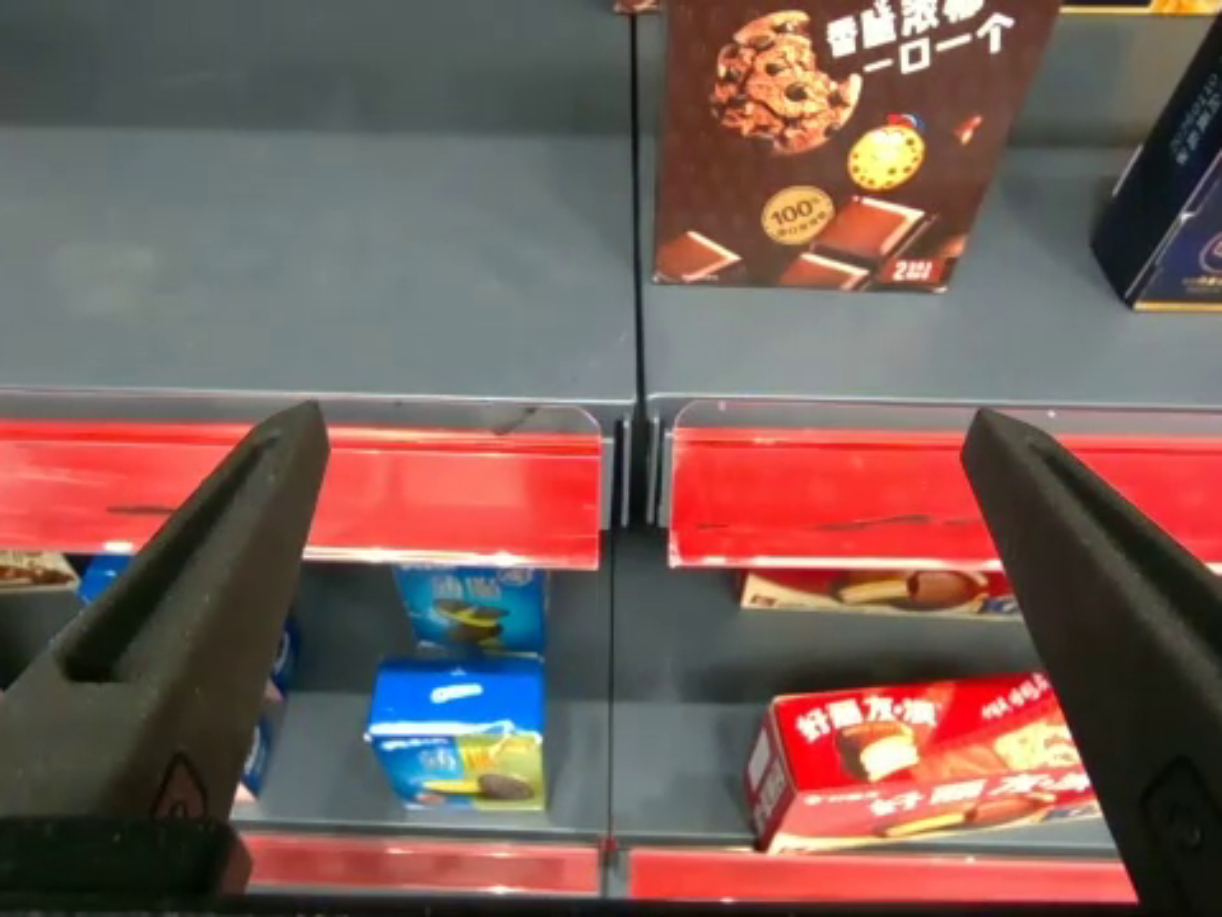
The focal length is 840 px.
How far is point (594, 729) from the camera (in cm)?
55.3
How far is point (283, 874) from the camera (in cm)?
51.7
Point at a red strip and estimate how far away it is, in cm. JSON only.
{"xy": [899, 497], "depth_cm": 20.5}
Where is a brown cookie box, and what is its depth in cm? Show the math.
Position in the image: (838, 141)
Endpoints: (661, 137), (1002, 147)
Apparent size = √((1002 - 661)² + (147 - 137)²) = 341 px
True size ≈ 8.0 cm
Depth = focal length × true size / apparent size = 840 × 8.0 / 341 = 19.7 cm
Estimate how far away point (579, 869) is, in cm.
51.1
